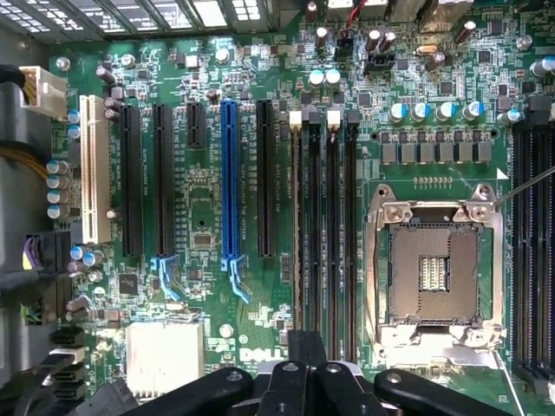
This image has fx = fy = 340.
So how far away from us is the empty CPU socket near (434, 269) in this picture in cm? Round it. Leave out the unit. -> 20
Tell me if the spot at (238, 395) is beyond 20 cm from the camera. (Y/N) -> N.
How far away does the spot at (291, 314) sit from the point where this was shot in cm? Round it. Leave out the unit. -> 20
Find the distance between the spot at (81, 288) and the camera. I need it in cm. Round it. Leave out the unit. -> 21
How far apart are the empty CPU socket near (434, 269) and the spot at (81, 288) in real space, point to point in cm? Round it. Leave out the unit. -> 22
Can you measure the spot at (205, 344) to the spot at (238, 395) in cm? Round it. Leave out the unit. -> 13
